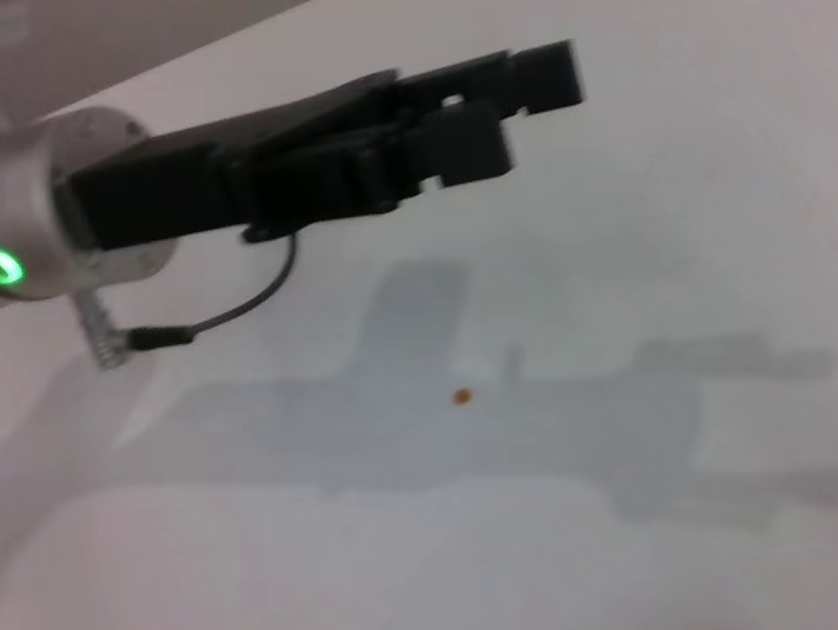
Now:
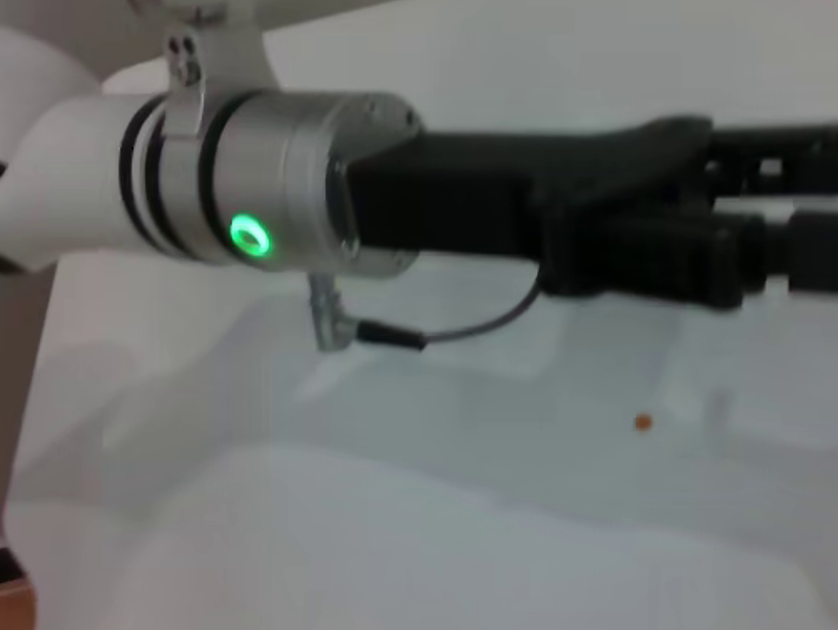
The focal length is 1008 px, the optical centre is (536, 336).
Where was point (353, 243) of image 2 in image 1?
[94, 251]
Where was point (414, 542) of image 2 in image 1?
[251, 544]
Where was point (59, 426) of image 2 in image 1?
out of view
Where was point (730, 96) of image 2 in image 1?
hidden
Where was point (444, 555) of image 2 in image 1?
[281, 549]
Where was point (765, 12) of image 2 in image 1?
[514, 10]
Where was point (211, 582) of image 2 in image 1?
[60, 627]
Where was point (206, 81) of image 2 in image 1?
out of view
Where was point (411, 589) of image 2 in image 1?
[253, 586]
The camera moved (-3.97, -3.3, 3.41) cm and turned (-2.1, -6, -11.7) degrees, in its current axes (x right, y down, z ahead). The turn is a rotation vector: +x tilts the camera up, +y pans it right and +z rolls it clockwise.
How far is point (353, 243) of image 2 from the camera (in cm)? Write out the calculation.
Same point in image 1: (94, 251)
Lens distortion: small
Corrected for the turn = (94, 251) rotated by (2.1, 6, 11.7) degrees = (241, 143)
Disparity in x = 241 - 353 = -112 px
Pixels from centre = 241 - 536 = -295 px
Depth = (focal length × move right - pixels from centre × move ahead) / disparity = (1008 × (-3.97) - (-295) × 3.41) / (-112) = (-4001.76 - (-1005.95)) / (-112) = -2995.81 / (-112) = 26.7 cm
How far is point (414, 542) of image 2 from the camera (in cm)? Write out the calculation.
Same point in image 1: (251, 544)
Lens distortion: small
Corrected for the turn = (251, 544) rotated by (2.1, 6, 11.7) degrees = (332, 452)
Disparity in y = 452 - 542 = -90 px
Pixels from centre = 452 - 336 = 116 px
Depth = (focal length × move down - pixels from centre × move ahead) / disparity = (1008 × (-3.3) - 116 × 3.41) / (-90) = (-3326.4 - 395.56) / (-90) = -3721.96 / (-90) = 41.4 cm
